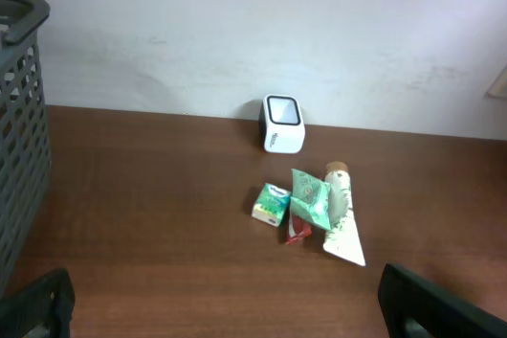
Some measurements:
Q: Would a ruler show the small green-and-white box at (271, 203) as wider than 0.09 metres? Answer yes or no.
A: no
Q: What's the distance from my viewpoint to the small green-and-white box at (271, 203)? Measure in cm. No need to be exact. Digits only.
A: 55
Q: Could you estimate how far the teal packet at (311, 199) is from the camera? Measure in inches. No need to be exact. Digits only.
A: 21
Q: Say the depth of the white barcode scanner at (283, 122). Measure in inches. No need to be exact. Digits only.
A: 27
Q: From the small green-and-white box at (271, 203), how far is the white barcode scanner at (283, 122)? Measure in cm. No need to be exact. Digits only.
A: 23
